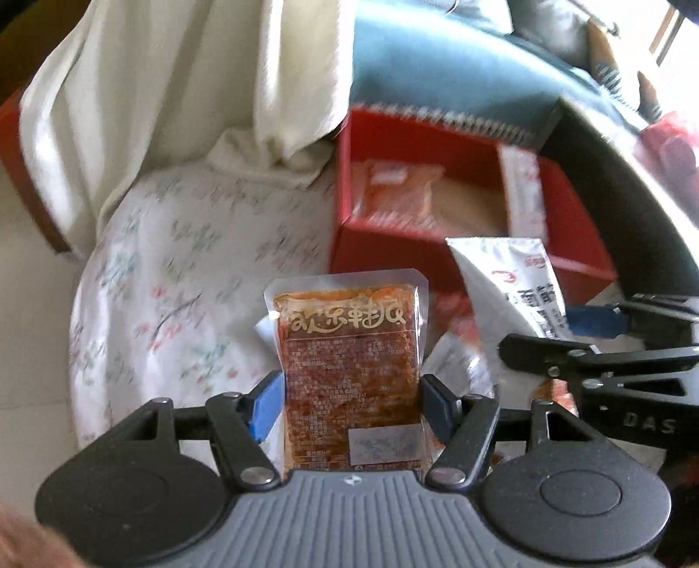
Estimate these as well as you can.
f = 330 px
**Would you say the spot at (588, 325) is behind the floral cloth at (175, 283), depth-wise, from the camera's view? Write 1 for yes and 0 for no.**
0

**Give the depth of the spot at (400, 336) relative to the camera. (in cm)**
15.2 centimeters

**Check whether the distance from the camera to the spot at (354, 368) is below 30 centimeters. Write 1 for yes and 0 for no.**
1

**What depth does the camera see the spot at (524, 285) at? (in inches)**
6.7 inches

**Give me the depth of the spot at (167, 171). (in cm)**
30.0 centimeters

